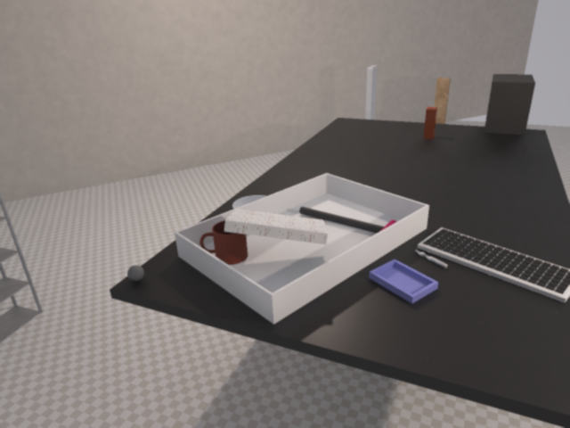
Q1. Distance of the book at (x=277, y=226) from the lens? Measure in inches. Digits only.
A1. 40.7

Q2. Tell me the distance from the viewpoint to point (x=362, y=351). Measure in inches. Digits only.
A2. 33.2

Q3. What's the distance to the keyboard at (x=500, y=263) from the camera position? Measure in inches. Digits only.
A3. 42.1

